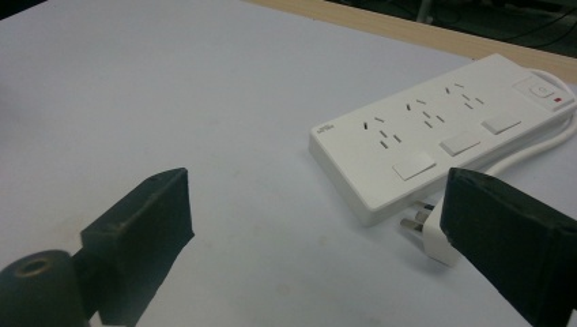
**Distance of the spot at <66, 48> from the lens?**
38.4 cm.

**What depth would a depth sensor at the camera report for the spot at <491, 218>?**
7.7 cm.

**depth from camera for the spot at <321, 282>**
19.2 cm.

